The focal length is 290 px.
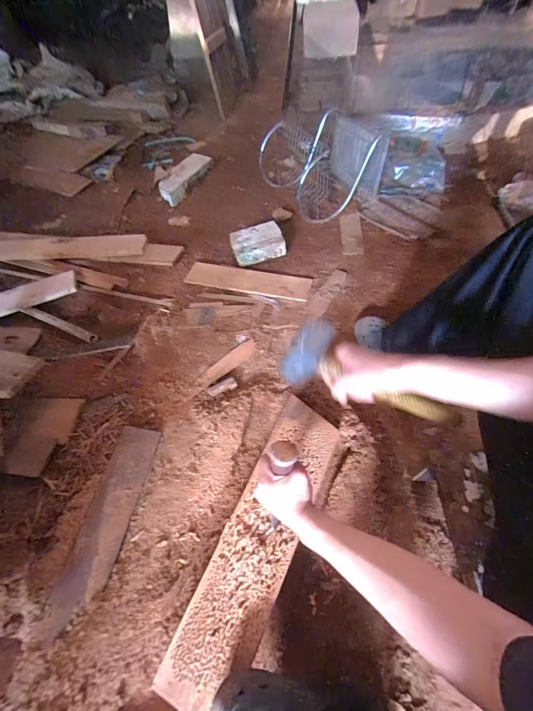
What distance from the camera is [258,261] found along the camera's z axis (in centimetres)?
99.7

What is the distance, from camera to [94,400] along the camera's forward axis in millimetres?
754

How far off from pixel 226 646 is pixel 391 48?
2.254 metres

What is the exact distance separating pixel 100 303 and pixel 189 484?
66.5 cm

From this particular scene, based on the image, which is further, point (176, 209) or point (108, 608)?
point (176, 209)

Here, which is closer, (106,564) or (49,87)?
(106,564)

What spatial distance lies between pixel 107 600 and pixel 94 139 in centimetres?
203.0

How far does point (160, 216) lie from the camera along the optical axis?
4.091 feet

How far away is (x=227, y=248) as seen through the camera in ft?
3.565

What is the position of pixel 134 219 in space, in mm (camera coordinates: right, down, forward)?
(-543, -556, 1209)

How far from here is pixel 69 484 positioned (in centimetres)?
61.8

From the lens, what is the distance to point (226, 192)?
4.325 ft

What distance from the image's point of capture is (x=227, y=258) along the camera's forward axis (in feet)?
3.466

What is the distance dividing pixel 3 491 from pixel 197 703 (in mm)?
538

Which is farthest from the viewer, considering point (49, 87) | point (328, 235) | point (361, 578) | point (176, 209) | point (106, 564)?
point (49, 87)

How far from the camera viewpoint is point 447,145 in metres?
1.388

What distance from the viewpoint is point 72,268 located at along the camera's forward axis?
3.410 ft

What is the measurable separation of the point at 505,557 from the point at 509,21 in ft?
7.198

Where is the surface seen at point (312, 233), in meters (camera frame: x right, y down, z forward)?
(0.168, -0.447, 1.077)

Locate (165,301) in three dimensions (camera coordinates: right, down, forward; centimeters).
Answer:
(-32.5, -17.3, 94.7)

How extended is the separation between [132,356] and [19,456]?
1.090ft

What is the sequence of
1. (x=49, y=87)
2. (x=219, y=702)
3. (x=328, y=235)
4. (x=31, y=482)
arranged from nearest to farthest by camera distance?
1. (x=219, y=702)
2. (x=31, y=482)
3. (x=328, y=235)
4. (x=49, y=87)

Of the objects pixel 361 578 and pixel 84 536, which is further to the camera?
pixel 84 536
